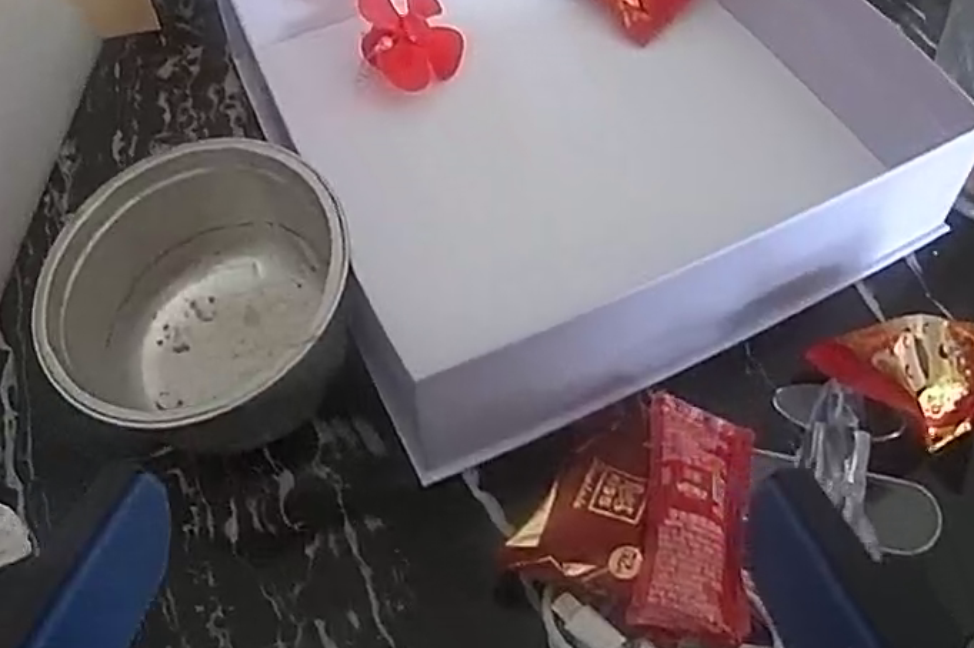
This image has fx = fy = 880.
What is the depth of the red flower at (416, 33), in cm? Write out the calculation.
True size ≈ 3.9 cm
Edges: (360, 44), (453, 27)
Size in pixels = √((453 - 360)² + (44 - 27)²) = 95 px
Depth = focal length × true size / size in pixels = 880 × 3.9 / 95 = 36.1 cm
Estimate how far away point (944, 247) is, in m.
0.30
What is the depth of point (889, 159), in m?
0.32
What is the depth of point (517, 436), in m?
0.26
